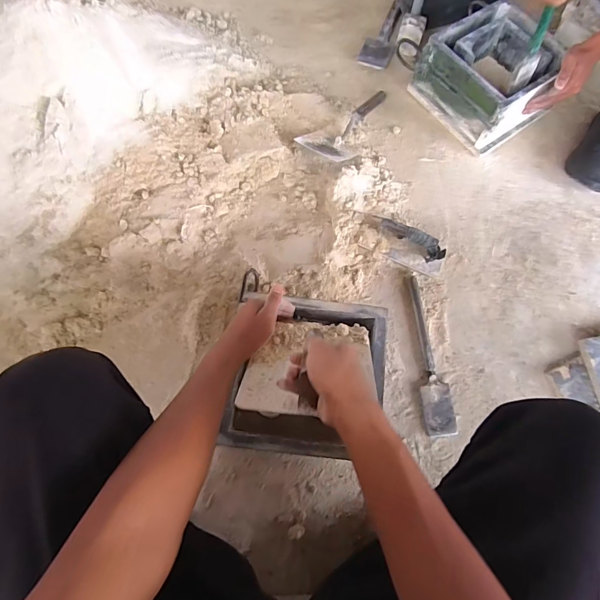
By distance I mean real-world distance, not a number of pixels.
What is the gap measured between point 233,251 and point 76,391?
0.471 metres

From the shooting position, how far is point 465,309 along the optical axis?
0.767 metres

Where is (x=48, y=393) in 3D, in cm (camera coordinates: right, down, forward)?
(-21.5, 8.0, 34.5)

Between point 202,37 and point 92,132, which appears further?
point 202,37

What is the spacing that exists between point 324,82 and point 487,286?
60.9 centimetres

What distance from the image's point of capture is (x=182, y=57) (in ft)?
2.687

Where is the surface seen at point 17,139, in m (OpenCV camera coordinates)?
(-0.484, -0.276, 0.697)

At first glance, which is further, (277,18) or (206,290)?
(277,18)

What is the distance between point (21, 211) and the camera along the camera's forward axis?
2.330 ft

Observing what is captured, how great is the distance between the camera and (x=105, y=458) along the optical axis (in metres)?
0.353

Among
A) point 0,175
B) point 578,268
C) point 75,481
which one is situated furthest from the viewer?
point 578,268

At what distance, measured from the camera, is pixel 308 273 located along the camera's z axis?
0.756 metres

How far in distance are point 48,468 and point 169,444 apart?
0.094m

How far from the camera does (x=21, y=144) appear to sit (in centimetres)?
69.8

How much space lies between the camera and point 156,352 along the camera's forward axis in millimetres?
728

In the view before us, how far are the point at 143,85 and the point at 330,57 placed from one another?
460mm

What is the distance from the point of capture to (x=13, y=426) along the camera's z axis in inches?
13.44

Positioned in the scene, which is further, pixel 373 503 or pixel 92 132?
pixel 92 132

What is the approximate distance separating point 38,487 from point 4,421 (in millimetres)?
69

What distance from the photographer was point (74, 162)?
0.731 meters

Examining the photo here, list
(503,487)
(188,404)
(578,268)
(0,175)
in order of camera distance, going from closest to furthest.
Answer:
(503,487), (188,404), (0,175), (578,268)

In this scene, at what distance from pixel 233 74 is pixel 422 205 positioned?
51.2 cm

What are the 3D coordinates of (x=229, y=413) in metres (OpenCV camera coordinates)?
(-0.102, 0.167, 0.580)
